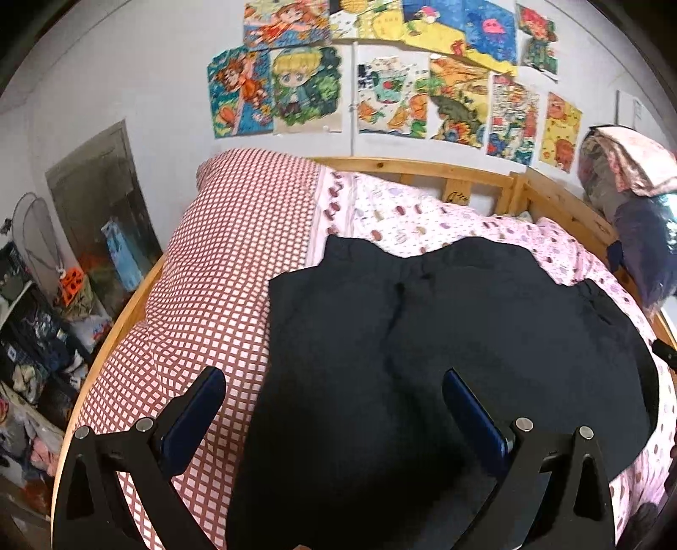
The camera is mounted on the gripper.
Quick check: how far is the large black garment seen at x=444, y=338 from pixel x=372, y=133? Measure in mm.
Roughly 921 mm
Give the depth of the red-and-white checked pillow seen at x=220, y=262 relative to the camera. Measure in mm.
Roughly 290 mm
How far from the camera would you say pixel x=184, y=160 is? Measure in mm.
Roughly 869 mm
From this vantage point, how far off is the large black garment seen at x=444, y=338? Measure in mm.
Roughly 151 mm
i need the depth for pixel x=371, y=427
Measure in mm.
Roughly 118 mm
